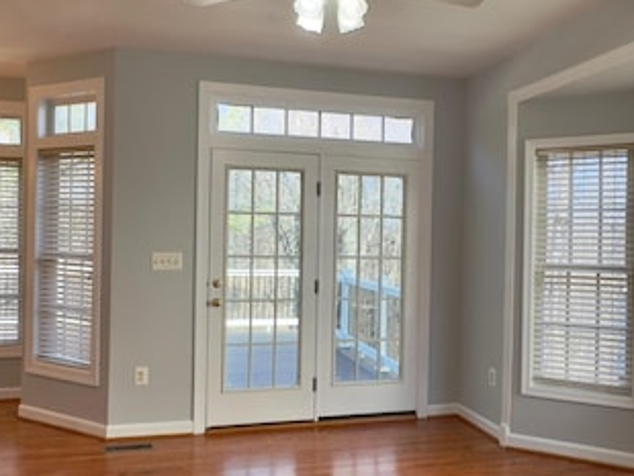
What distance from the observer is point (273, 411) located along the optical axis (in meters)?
4.50

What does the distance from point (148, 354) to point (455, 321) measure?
2258mm

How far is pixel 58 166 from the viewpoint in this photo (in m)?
4.55

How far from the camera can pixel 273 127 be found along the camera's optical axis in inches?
177

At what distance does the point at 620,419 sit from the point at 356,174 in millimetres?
2347

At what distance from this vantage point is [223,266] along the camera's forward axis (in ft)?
14.4

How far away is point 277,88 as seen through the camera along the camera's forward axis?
445cm

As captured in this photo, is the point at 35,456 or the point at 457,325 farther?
the point at 457,325

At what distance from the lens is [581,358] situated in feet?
12.7

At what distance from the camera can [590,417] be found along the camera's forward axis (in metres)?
3.83

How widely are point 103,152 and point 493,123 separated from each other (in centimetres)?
267

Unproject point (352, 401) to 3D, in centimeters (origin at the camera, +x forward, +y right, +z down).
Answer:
(467, 27, 121)

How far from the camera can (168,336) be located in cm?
431

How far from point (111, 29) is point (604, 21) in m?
2.79

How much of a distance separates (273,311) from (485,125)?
2016 millimetres

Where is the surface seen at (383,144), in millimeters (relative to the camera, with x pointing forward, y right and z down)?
(4683, 496, -696)

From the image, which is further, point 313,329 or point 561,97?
point 313,329

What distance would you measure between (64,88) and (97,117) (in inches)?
15.3

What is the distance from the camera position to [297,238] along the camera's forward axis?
14.8ft

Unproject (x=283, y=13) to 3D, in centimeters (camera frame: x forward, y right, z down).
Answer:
(346, -18, -122)

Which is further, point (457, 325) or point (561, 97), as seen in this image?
point (457, 325)
